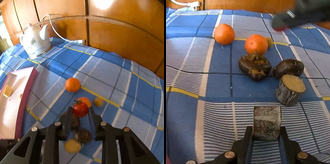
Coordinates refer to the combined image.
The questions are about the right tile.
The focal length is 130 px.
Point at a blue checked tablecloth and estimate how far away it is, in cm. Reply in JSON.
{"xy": [182, 122], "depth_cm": 10.2}
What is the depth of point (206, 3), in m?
0.331
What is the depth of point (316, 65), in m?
0.256
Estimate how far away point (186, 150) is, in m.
0.089
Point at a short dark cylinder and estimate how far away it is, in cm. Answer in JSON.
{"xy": [267, 123], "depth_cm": 10.4}
